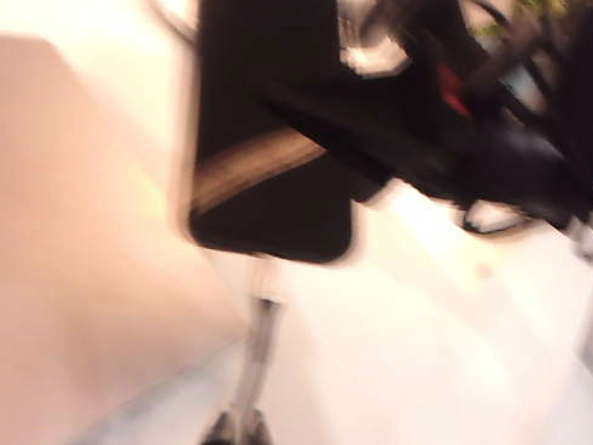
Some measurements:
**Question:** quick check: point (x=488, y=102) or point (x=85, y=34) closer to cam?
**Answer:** Point (x=488, y=102)

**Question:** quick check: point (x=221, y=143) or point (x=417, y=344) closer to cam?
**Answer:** Point (x=221, y=143)

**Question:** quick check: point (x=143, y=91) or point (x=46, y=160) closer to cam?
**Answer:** Point (x=46, y=160)

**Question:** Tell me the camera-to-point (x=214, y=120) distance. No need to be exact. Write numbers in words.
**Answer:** Two hundred twenty-four millimetres

